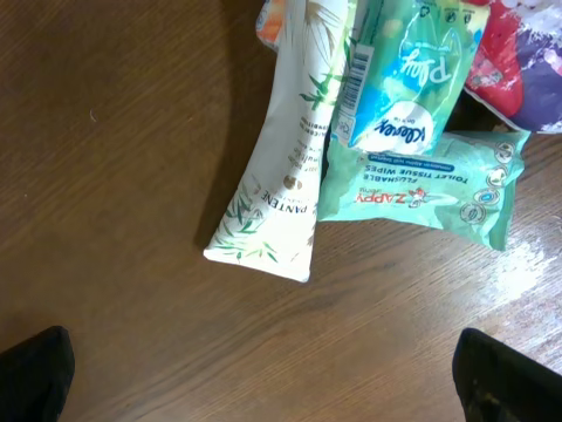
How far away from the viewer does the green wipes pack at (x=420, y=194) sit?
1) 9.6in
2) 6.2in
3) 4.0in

1

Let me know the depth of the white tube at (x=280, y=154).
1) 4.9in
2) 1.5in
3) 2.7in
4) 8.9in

4

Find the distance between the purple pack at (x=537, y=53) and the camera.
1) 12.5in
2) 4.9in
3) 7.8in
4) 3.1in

3

